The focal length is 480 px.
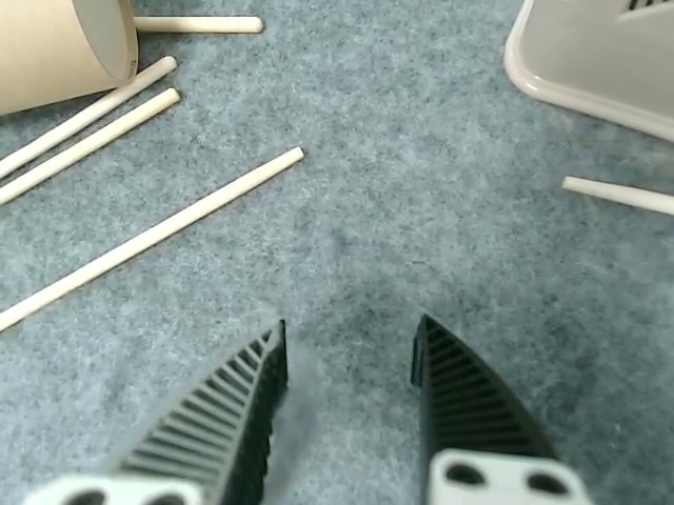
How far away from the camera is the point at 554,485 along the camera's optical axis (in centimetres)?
7.1

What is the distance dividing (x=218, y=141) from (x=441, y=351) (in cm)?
10.9

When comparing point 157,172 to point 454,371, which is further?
point 157,172

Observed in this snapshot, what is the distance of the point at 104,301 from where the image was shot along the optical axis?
16.7cm

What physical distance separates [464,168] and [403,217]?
0.088 feet

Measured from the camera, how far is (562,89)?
0.542ft

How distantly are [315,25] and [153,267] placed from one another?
0.346 ft

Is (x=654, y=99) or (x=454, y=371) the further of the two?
(x=654, y=99)

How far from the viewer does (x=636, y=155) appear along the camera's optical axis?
0.158 metres

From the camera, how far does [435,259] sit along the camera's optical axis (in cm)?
16.0

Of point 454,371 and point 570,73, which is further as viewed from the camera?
point 570,73

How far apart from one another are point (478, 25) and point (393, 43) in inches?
1.20

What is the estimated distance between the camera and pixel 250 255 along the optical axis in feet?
0.541

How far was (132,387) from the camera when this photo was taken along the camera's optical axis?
16.2 cm

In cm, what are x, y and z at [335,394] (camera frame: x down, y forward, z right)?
(4.7, 15.6, 0.3)

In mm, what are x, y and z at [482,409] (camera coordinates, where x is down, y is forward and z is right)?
(30, 90, 29)

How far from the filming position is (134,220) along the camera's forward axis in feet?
0.558

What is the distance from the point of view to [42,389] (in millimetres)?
165

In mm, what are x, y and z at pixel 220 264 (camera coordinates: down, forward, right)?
(6, 165, -37)

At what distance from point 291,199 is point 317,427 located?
7.6 centimetres

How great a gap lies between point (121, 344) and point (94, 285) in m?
0.023
